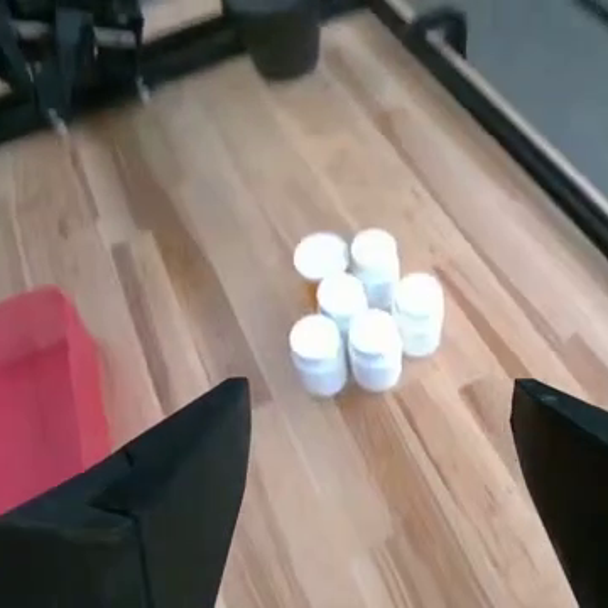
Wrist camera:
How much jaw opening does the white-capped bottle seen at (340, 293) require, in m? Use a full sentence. To grasp the white-capped bottle seen at (340, 293), the gripper must open about 0.037 metres.
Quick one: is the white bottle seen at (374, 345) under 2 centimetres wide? no
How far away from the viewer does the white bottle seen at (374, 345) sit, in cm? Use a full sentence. From the lens, the white bottle seen at (374, 345) is about 39.1 centimetres away.
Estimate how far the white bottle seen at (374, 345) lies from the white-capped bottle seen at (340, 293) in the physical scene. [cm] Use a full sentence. From the white-capped bottle seen at (340, 293) to the white bottle seen at (374, 345) it is 5.1 centimetres.
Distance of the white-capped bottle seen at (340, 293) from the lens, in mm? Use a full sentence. Seen from the camera, the white-capped bottle seen at (340, 293) lies at a depth of 416 millimetres.
